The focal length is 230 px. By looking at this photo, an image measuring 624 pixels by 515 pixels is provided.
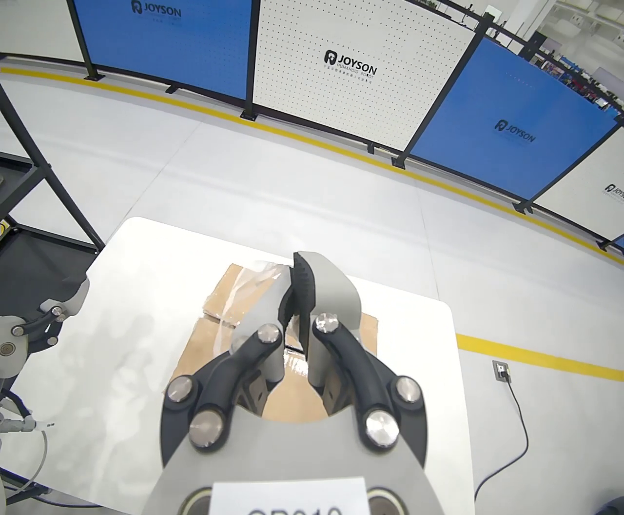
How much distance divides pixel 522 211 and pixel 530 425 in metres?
2.181

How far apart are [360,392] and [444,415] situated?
25.70 inches

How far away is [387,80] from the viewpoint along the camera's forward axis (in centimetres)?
178.2

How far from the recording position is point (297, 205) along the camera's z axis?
66.06 inches

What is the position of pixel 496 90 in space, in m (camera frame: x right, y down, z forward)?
(1.469, -1.319, 1.672)

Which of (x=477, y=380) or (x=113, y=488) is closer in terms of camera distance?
(x=113, y=488)

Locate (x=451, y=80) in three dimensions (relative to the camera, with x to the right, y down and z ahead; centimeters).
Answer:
(111.2, -138.2, 169.1)

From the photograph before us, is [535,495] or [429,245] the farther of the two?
[429,245]

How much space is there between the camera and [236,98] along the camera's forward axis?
204.9 cm

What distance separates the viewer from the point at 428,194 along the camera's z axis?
2.144 meters

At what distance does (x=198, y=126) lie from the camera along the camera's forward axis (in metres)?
1.892

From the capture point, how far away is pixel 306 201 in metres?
1.722

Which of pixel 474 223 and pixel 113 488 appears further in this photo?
pixel 474 223

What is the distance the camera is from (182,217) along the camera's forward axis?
4.567ft

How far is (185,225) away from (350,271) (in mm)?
1018

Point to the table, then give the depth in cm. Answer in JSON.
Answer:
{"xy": [145, 274], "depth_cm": 56.6}

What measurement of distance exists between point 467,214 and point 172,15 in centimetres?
291.1

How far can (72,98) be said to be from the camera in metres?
1.725

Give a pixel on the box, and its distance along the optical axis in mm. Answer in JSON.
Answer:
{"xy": [220, 336], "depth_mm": 366}
